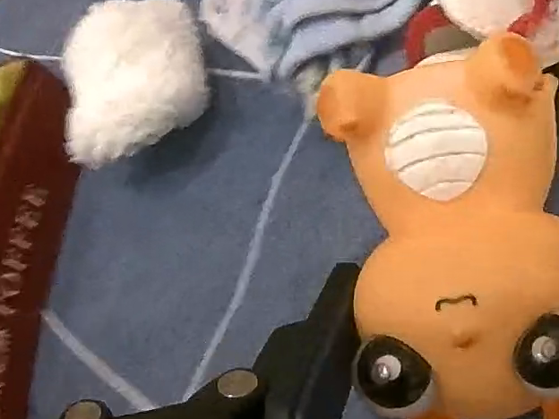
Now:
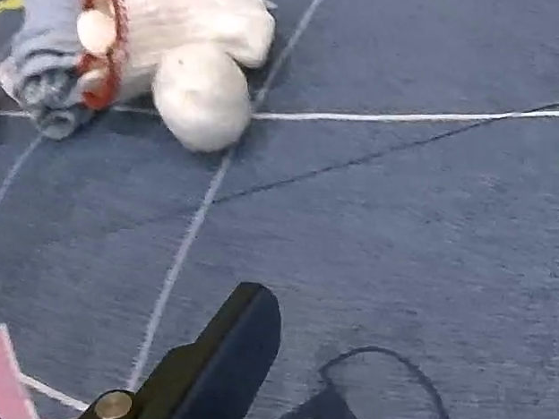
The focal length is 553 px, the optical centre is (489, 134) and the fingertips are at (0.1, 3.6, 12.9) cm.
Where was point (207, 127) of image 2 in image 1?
out of view
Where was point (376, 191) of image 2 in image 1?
out of view
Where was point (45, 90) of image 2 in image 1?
[335, 76]
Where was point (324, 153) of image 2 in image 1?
out of view
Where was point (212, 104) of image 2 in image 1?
out of view
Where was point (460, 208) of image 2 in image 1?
out of view
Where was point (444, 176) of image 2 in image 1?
out of view
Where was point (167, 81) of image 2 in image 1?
out of view
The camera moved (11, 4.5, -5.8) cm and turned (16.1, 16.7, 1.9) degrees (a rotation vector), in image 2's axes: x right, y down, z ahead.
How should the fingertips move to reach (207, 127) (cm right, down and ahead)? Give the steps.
In image 1: out of view, so can't triangulate
Estimated depth ≈ 17.2 cm
Right of the camera ≈ -9.7 cm
Down from the camera ≈ -0.2 cm
Offset = (right, down, depth) − fingertips = (-9.7, -0.2, 17.2) − (0.1, 3.6, 12.9) = (-9.8, -3.8, 4.3) cm
Is that point where the fingertips would close? no
